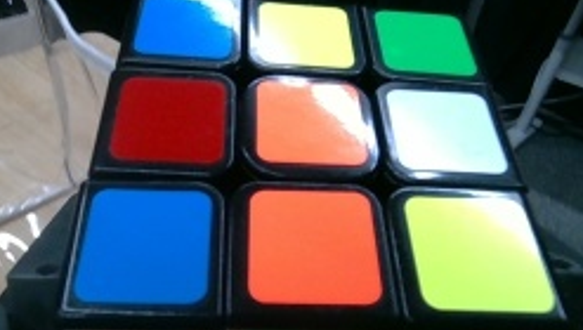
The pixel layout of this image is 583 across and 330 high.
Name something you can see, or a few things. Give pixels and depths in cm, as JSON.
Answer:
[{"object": "cube", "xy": [312, 177], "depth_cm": 7.3}]

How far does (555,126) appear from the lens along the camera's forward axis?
81.16 inches

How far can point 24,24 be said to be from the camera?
1.127 feet

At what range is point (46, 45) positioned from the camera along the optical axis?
360 millimetres

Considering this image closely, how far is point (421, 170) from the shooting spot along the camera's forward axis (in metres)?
0.077

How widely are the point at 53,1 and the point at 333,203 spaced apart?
322mm

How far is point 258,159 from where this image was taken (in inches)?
2.92

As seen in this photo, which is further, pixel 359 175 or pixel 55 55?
pixel 55 55

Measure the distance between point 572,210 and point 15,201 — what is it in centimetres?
164.0

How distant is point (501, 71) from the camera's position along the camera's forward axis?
2123 mm

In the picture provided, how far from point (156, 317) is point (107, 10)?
1.765 meters

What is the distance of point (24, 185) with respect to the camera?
1.487ft

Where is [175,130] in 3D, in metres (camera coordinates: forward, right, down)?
(0.075, -0.017, -0.005)

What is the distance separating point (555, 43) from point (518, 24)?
14.4 centimetres

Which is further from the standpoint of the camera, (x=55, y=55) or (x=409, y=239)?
(x=55, y=55)

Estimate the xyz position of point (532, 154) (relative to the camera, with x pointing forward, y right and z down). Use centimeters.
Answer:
(189.0, 82.9, -3.6)

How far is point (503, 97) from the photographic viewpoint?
2.144 m
